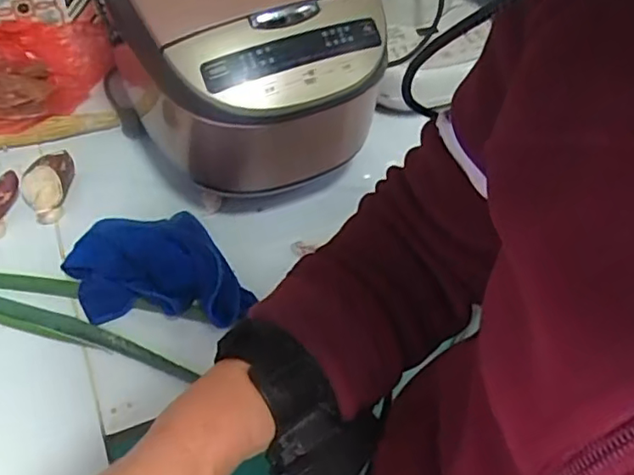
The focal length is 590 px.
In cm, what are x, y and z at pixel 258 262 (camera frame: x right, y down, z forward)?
(-7.2, 3.1, 71.6)

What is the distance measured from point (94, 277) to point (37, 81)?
297 millimetres

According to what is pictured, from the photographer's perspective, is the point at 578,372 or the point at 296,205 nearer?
the point at 578,372

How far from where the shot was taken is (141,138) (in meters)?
0.721

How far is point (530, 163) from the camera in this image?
20.8 centimetres

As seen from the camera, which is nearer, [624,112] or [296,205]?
[624,112]

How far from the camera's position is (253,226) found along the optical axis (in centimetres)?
69.1

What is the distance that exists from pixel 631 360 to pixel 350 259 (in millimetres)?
192

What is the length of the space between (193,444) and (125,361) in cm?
30.3

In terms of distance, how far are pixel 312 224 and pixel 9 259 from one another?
0.347 m

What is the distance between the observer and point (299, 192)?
69.3 cm

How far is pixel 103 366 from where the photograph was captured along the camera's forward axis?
54.0cm

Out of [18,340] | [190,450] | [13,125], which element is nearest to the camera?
[190,450]

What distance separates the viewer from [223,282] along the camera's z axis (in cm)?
57.3

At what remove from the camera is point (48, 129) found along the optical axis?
27.77 inches

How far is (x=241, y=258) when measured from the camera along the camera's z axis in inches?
27.81

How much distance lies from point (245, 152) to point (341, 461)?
0.380 metres

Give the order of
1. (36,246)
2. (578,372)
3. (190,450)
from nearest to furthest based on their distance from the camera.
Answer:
(578,372) → (190,450) → (36,246)

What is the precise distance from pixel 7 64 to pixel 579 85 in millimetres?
725

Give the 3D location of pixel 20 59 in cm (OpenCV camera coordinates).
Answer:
(-37.2, -22.4, 70.8)

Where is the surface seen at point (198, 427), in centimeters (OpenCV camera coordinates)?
(-5.5, 8.7, 26.9)

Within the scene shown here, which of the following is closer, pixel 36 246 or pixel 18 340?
pixel 18 340

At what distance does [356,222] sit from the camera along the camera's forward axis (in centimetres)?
37.0
